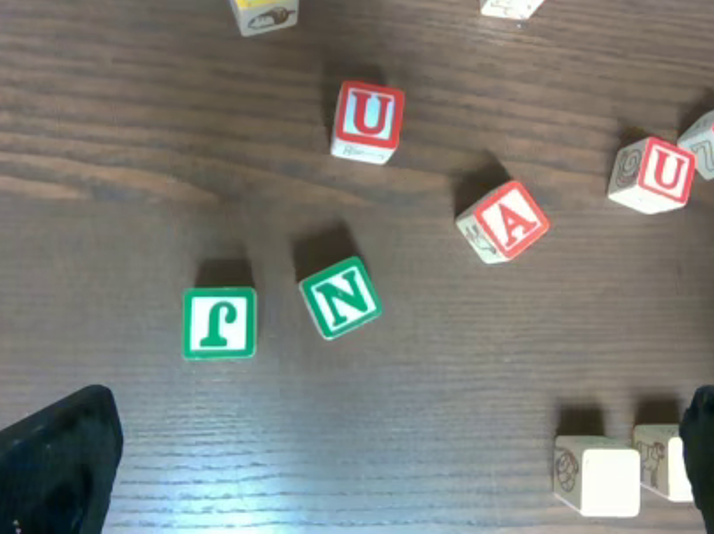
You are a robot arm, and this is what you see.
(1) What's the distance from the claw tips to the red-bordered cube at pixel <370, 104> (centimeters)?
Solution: 19.8 cm.
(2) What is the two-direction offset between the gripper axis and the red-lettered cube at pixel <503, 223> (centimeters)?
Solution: Right: 5.2 cm and down: 5.2 cm.
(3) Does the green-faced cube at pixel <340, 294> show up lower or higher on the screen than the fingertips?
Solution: Higher.
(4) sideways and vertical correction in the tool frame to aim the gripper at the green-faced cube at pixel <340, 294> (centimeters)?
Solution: Left: 2.5 cm and down: 7.1 cm.
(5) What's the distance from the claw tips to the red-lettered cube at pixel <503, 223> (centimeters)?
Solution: 19.2 cm.
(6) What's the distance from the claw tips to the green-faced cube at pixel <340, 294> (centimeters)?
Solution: 16.4 cm.
